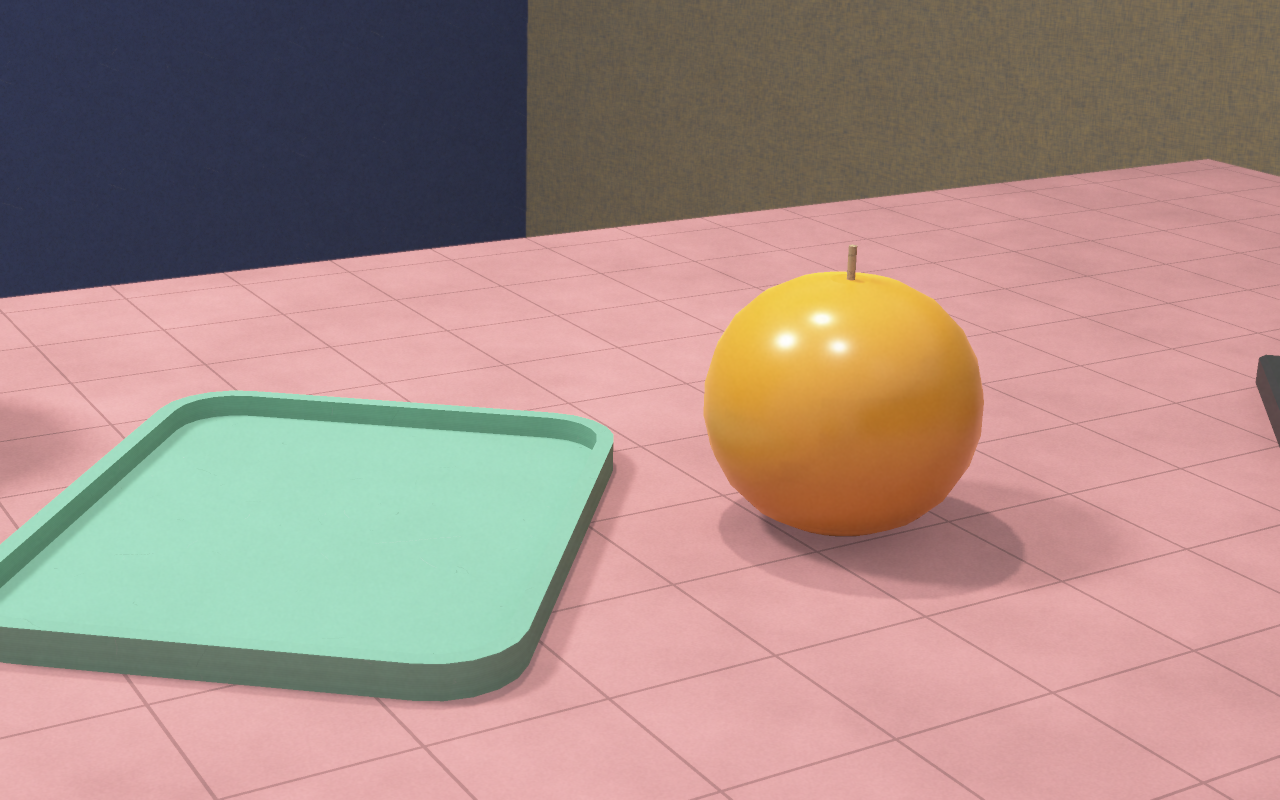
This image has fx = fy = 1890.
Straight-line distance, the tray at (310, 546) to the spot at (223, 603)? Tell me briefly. The distance is about 1.7 inches.
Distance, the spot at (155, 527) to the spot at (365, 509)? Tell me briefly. Somewhere around 2.4 inches.
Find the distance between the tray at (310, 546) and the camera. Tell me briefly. The camera is 21.5 inches from the tray at (310, 546).
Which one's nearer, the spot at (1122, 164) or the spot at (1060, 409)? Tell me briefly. The spot at (1060, 409), it seems.
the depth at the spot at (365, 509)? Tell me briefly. Looks like 22.6 inches.
